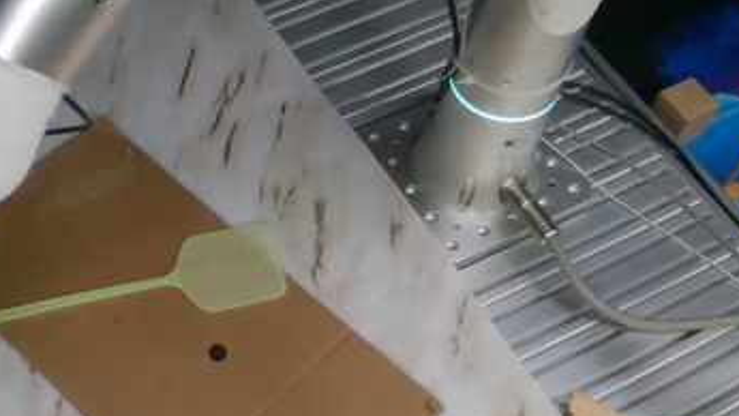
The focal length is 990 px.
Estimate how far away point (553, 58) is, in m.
1.00
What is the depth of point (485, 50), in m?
1.01
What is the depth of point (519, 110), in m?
1.06
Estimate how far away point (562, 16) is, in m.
0.95
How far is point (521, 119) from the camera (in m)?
1.08
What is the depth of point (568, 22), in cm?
96.1
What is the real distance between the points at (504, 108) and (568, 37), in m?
0.10
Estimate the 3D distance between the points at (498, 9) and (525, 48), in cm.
4.8
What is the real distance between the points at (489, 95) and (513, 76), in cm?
3.8
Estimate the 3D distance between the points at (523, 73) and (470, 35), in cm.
6.9
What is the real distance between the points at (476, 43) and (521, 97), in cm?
7.7
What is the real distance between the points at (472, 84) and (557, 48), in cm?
9.9
